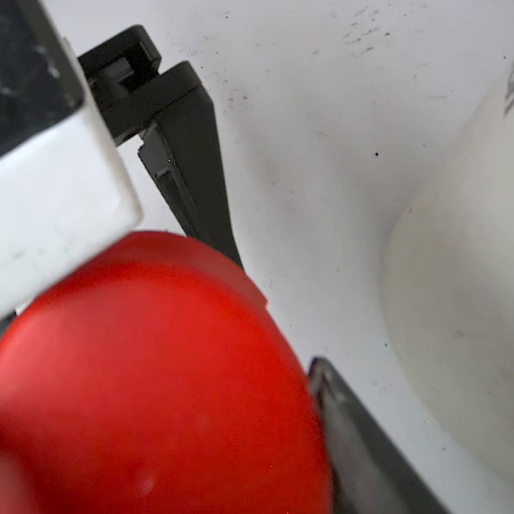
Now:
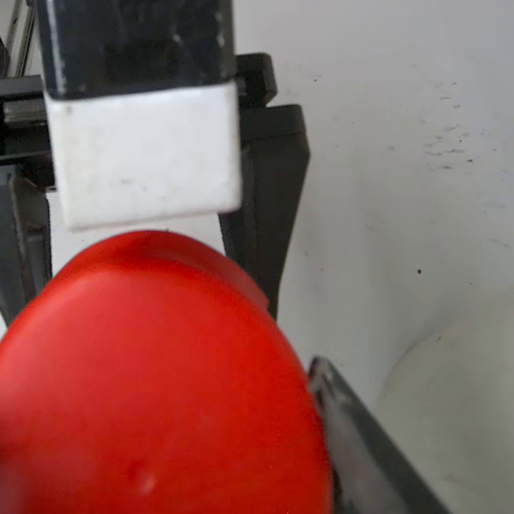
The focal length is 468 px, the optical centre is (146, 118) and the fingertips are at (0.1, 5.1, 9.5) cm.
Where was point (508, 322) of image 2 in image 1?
[460, 174]
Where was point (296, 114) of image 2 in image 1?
[187, 71]
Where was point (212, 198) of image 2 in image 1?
[114, 225]
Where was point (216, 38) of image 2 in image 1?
[48, 72]
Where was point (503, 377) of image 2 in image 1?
[471, 227]
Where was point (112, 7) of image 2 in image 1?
out of view
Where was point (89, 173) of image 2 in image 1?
out of view
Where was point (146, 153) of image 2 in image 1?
[28, 217]
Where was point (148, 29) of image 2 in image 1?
out of view
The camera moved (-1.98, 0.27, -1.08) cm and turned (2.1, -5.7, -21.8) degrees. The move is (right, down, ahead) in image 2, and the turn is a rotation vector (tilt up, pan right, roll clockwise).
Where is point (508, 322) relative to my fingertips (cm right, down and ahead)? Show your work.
In image 1: (460, 174)
Lens distortion: small
Corrected for the turn = (460, 174) rotated by (-2.1, 5.7, 21.8) degrees = (483, 327)
Shift in x = 483 - 508 = -25 px
Pixels from centre = 483 - 146 = 337 px
Depth = (focal length * move right - pixels from centre * move ahead) / shift = (468 * (-1.98) - 337 * (-1.08)) / (-25) = (-926.64 - (-363.96)) / (-25) = -562.68 / (-25) = 22.5 cm
Right of the camera: about 17.4 cm
Down from the camera: about 9.2 cm
From the fingertips = (right, down, depth) - fingertips = (17.4, 9.2, 22.5) - (0.1, 5.1, 9.5) = (17.3, 4.1, 13.0) cm
Is that point where the fingertips would close? no
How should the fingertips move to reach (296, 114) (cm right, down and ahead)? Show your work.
In image 1: (187, 71)
Lens distortion: small
Corrected for the turn = (187, 71) rotated by (-2.1, 5.7, 21.8) degrees = (245, 115)
Shift in x = 245 - 296 = -51 px
Pixels from centre = 245 - 146 = 99 px
Depth = (focal length * move right - pixels from centre * move ahead) / shift = (468 * (-1.98) - 99 * (-1.08)) / (-51) = (-926.64 - (-106.92)) / (-51) = -819.72 / (-51) = 16.1 cm
Right of the camera = (x - centre x) * depth / focal length = (296 - 146) * 16.1 / 468 = 5.2 cm
Down from the camera = (y - centre y) * depth / focal length = (114 - 118) * 16.1 / 468 = -0.1 cm
From the fingertips = (right, down, depth) - fingertips = (5.2, -0.1, 16.1) - (0.1, 5.1, 9.5) = (5.1, -5.2, 6.6) cm
Is that point where the fingertips would close? no
